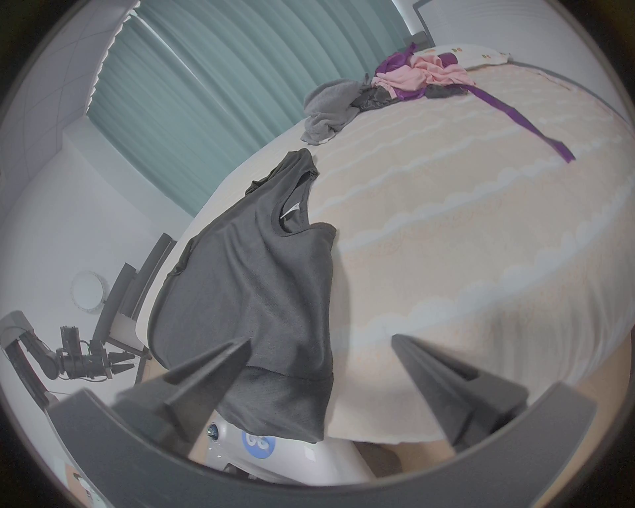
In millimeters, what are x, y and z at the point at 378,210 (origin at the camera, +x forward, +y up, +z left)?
(151, 40, -57)

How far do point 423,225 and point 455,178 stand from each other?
62 mm

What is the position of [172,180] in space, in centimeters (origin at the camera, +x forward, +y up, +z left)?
(175.2, 98.4, 192.8)

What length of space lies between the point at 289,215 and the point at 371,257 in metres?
0.143

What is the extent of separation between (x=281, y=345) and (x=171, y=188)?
281.5cm

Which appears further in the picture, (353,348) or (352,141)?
(352,141)

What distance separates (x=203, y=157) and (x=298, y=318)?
2.227m

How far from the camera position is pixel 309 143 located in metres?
0.428

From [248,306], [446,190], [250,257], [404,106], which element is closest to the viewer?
[446,190]

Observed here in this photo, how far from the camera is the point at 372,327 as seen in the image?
3.87 inches

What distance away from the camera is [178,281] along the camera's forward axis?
38.3cm

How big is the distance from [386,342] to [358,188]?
0.532ft

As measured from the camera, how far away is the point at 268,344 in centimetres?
12.1

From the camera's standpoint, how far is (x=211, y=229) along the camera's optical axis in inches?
16.95

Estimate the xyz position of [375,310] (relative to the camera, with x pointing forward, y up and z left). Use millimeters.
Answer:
(103, -36, -38)

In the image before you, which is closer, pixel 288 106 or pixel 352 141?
pixel 352 141

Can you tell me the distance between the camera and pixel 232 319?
171 millimetres

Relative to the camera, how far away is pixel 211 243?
1.219 feet

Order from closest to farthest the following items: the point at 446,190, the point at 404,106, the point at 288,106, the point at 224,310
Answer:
the point at 446,190
the point at 224,310
the point at 404,106
the point at 288,106

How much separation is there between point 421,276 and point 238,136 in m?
1.955

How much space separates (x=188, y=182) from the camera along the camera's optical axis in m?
1.796

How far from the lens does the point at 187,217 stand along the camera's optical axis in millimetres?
2204

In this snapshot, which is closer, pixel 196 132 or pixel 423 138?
pixel 423 138
